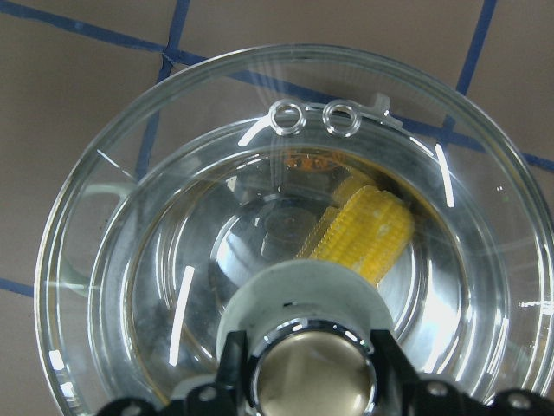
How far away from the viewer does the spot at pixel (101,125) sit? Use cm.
34.1 centimeters
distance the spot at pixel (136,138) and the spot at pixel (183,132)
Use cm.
3.9 centimeters
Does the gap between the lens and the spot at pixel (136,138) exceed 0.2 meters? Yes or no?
yes
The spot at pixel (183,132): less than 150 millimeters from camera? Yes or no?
no
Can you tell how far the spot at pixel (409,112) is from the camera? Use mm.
337 millimeters
